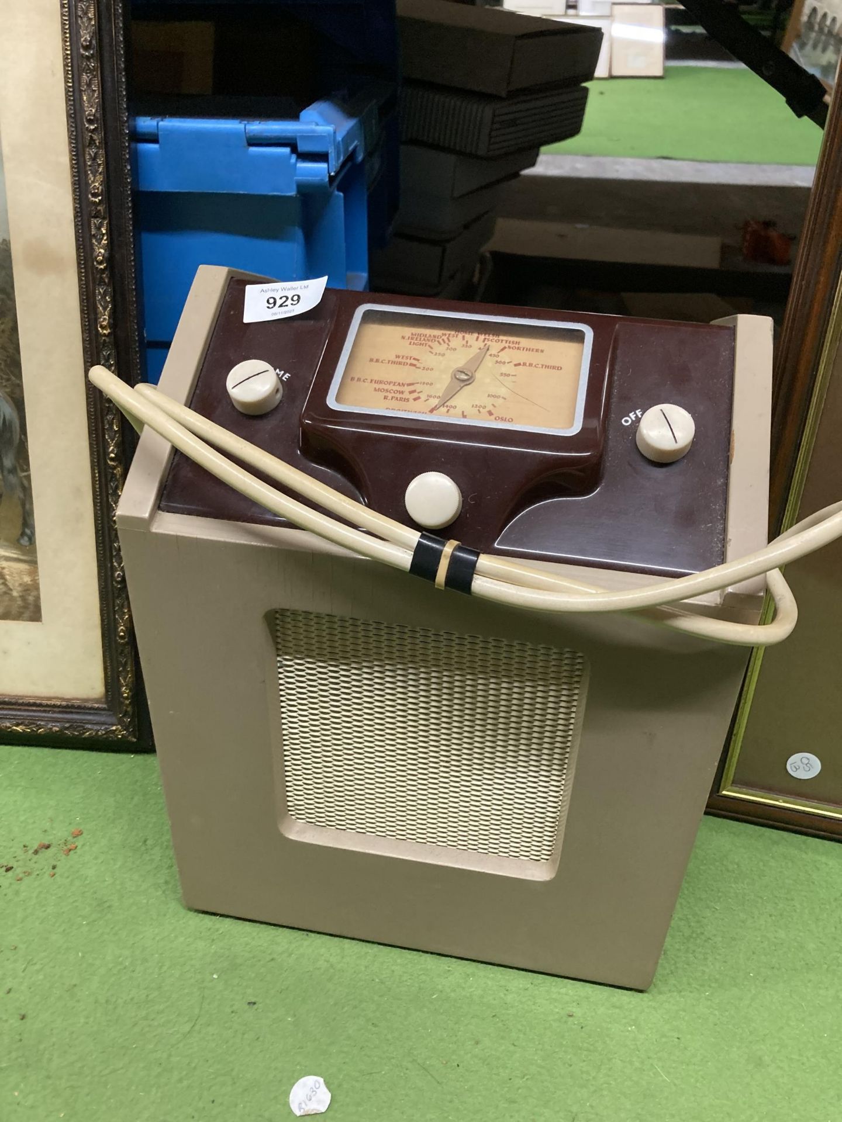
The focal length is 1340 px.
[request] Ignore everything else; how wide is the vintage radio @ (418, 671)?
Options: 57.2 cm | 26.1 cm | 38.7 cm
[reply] 38.7 cm
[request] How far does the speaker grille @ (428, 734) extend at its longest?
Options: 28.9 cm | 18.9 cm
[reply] 18.9 cm
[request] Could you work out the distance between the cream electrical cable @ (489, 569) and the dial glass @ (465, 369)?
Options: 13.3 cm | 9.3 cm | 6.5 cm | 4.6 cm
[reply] 13.3 cm
